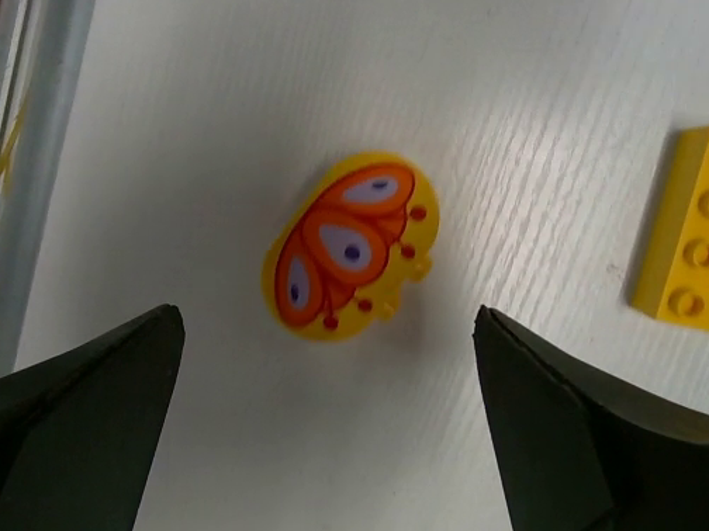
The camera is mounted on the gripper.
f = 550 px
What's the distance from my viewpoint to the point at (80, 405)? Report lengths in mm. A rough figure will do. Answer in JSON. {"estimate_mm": 94}
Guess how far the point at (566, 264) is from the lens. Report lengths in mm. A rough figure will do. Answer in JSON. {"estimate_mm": 193}
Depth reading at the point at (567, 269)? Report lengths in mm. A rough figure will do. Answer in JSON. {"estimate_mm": 193}
